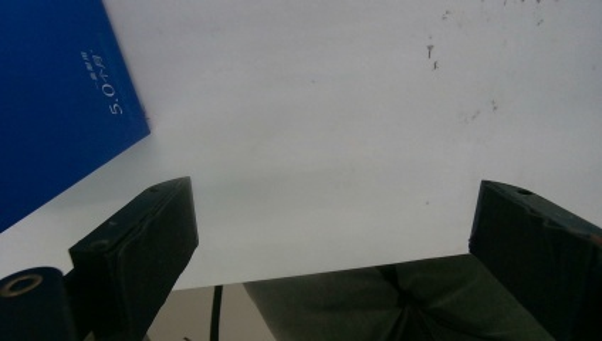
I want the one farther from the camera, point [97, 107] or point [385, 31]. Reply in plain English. Of the two, point [97, 107] and point [385, 31], the farther is point [385, 31].
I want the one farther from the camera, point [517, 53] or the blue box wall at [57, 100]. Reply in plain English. Of the two, point [517, 53] and the blue box wall at [57, 100], the farther is point [517, 53].
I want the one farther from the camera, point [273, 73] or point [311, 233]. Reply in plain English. Of the two, point [273, 73] and point [311, 233], the farther is point [311, 233].
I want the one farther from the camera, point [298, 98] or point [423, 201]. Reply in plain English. Of the two, point [298, 98] and point [423, 201], the farther is point [423, 201].
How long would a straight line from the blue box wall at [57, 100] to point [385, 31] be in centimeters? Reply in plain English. The segment joining the blue box wall at [57, 100] and point [385, 31] has a length of 17.1 centimetres.
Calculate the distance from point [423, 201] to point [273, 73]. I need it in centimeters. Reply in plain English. The straight-line distance between point [423, 201] and point [273, 73] is 14.5 centimetres.
